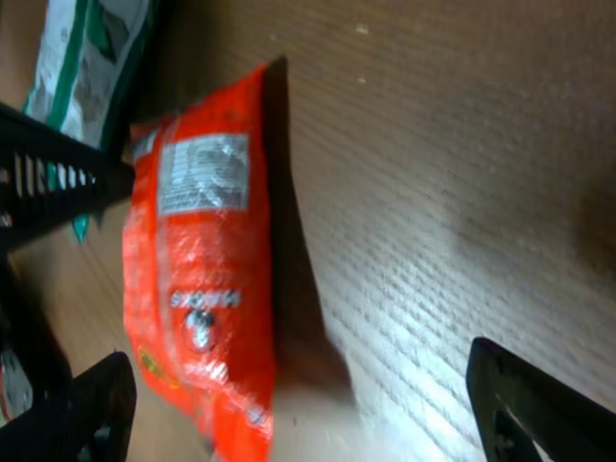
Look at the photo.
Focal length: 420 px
Question: How deep is the red snack bag at 195,235 relative to the fingertips, in the gripper's pointing direction? No need to be exact. Don't use digits.
Answer: eight centimetres

Question: Looking at the image, how far left or right of the fingertips is the red snack bag at 195,235? No need to be exact. Don't use digits.
Answer: four centimetres left

